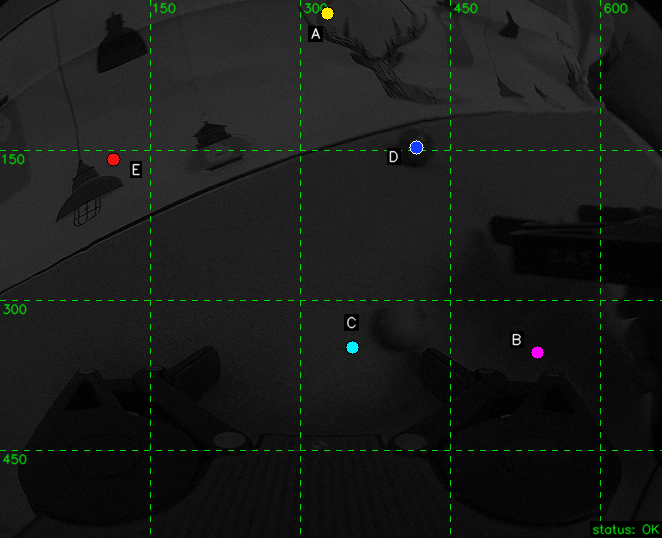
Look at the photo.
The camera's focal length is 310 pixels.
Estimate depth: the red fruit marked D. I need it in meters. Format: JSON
{"estimate_m": 0.224}
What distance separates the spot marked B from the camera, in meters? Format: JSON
{"estimate_m": 0.142}
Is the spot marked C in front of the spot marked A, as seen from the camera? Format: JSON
{"estimate": true}
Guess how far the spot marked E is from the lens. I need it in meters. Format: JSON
{"estimate_m": 0.227}
